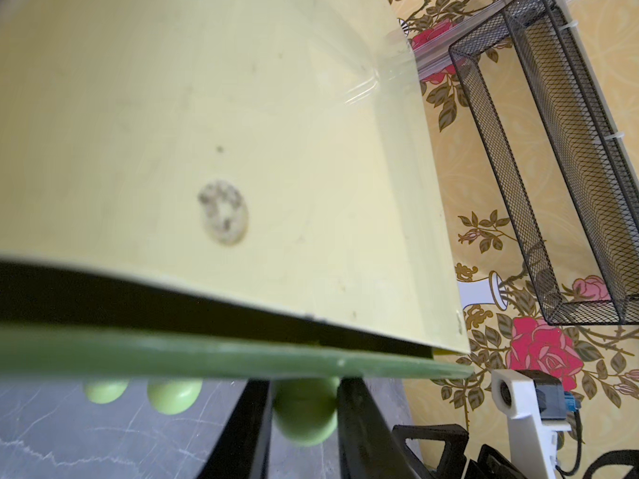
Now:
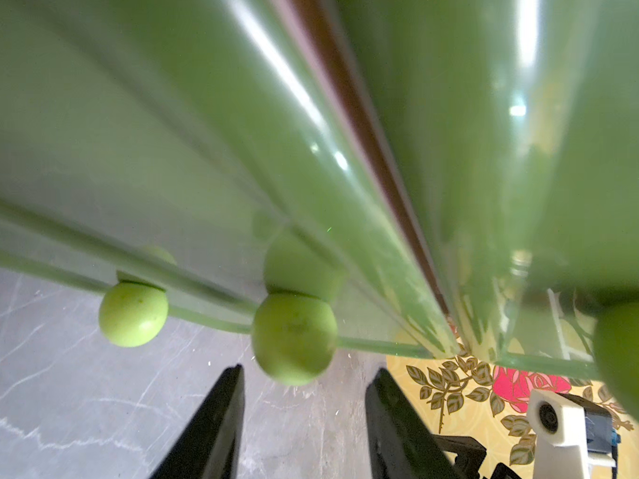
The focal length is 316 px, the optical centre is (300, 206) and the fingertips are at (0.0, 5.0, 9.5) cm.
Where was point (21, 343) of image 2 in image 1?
[35, 395]
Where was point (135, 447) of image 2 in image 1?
[128, 462]
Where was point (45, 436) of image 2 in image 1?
[58, 457]
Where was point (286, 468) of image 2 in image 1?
[282, 475]
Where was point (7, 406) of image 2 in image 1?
[29, 438]
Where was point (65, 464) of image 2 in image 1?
[74, 475]
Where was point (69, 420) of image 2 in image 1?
[74, 445]
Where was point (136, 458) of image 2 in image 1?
[130, 469]
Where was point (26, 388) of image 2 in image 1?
[41, 425]
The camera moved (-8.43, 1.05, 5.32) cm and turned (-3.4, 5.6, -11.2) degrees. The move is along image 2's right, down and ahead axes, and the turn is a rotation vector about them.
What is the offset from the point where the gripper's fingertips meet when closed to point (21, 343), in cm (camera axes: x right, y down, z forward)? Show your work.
Same point in image 1: (35, 395)
Lens distortion: small
Corrected for the turn = (35, 395) rotated by (3.4, -5.6, 11.2) degrees = (-47, 326)
Parallax in x = -47 - 21 = -68 px
Pixels from centre = -47 - 300 = -347 px
Depth = (focal length * move right - pixels from centre * move ahead) / parallax = (316 * (-8.43) - (-347) * 5.32) / (-68) = (-2663.88 - (-1846.04)) / (-68) = -817.84 / (-68) = 12.0 cm
Right of the camera ≈ -10.6 cm
Down from the camera ≈ 4.8 cm
From the fingertips = (right, down, depth) - fingertips = (-10.6, 4.8, 12.0) - (0.0, 5.0, 9.5) = (-10.6, -0.2, 2.5) cm
Would closing now pinch that exact spot? no
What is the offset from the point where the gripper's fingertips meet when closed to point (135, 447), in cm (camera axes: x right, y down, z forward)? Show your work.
Same point in image 1: (128, 462)
Lens distortion: small
Corrected for the turn = (128, 462) rotated by (3.4, -5.6, 11.2) degrees = (47, 407)
Parallax in x = 47 - 135 = -88 px
Pixels from centre = 47 - 300 = -253 px
Depth = (focal length * move right - pixels from centre * move ahead) / parallax = (316 * (-8.43) - (-253) * 5.32) / (-88) = (-2663.88 - (-1345.96)) / (-88) = -1317.92 / (-88) = 15.0 cm
Right of the camera ≈ -7.9 cm
Down from the camera ≈ 10.8 cm
From the fingertips = (right, down, depth) - fingertips = (-7.9, 10.8, 15.0) - (0.0, 5.0, 9.5) = (-7.9, 5.8, 5.5) cm
Would closing now pinch that exact spot? no
